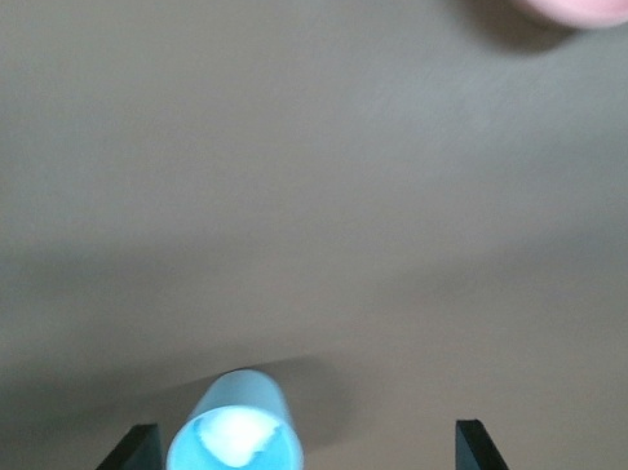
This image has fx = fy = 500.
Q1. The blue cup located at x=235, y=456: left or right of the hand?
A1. left

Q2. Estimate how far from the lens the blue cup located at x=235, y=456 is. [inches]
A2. 13.7 inches

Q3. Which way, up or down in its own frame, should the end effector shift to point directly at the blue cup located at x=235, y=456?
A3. down

